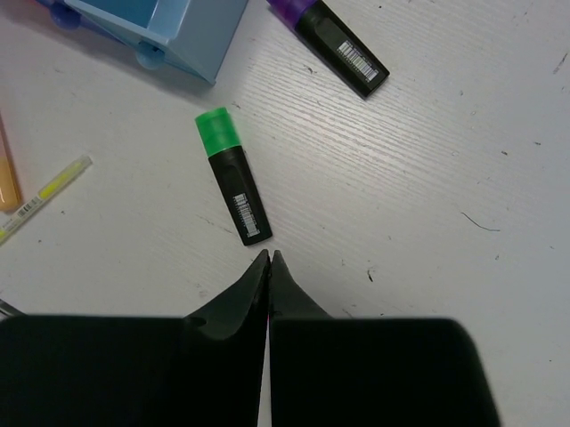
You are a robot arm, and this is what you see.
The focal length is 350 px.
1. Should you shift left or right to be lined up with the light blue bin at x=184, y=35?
left
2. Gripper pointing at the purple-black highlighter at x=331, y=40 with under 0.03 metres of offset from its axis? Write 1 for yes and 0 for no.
0
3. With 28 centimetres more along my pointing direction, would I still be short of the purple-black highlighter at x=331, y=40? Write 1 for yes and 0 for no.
0
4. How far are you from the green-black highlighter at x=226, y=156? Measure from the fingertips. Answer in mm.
132 millimetres
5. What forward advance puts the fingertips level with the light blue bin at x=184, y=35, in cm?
13.7 centimetres
